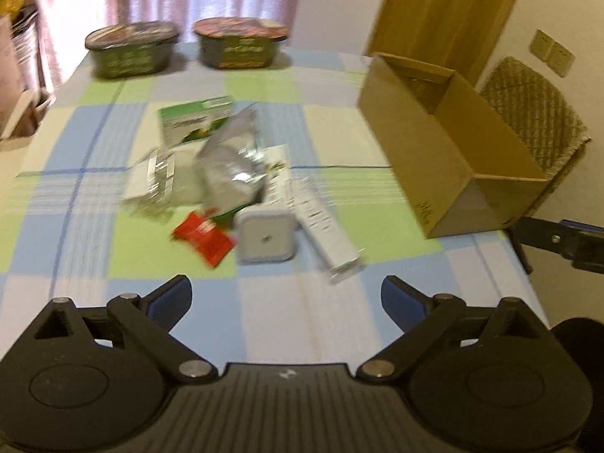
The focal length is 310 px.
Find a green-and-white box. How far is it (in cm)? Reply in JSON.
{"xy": [195, 120], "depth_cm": 43.7}
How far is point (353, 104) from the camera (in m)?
0.63
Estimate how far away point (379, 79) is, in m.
0.52
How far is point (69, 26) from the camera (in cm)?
110.1
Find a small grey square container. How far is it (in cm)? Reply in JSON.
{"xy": [264, 237], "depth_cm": 33.4}
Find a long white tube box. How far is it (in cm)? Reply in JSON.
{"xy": [328, 224], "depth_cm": 38.6}
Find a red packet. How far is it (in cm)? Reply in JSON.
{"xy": [204, 238], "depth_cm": 34.4}
